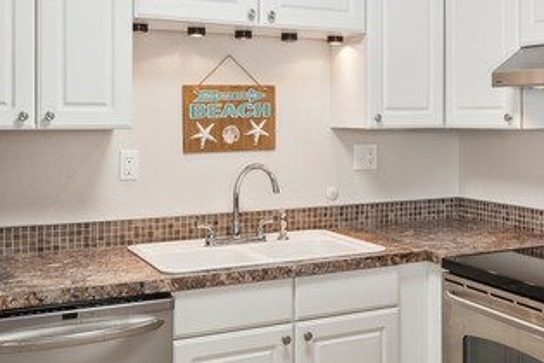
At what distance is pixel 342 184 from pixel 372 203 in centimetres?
18

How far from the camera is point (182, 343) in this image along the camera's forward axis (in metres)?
2.43

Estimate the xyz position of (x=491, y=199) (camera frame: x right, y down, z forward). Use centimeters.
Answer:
(102, 9, 341)

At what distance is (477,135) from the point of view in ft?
11.4

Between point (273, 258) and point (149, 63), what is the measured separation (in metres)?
0.90

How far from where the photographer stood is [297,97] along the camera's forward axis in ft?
10.6

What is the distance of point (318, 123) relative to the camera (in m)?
3.28

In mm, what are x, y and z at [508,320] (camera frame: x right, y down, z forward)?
(755, 444, 2370)

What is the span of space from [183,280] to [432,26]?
1.52m

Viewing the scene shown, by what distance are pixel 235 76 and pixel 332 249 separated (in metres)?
0.81

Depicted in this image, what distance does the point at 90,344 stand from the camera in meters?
2.30

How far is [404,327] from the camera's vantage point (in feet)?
9.10

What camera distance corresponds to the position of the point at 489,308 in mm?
2464

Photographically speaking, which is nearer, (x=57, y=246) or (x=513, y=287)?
(x=513, y=287)

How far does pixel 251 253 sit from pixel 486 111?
108 centimetres

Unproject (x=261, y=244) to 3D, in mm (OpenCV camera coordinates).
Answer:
(-37, 247, 3023)

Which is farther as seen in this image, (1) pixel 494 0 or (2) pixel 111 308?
(1) pixel 494 0

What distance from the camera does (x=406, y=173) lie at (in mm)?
3493

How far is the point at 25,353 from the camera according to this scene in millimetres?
2235

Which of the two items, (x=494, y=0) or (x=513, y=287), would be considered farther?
(x=494, y=0)

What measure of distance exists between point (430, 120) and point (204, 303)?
1.28 m
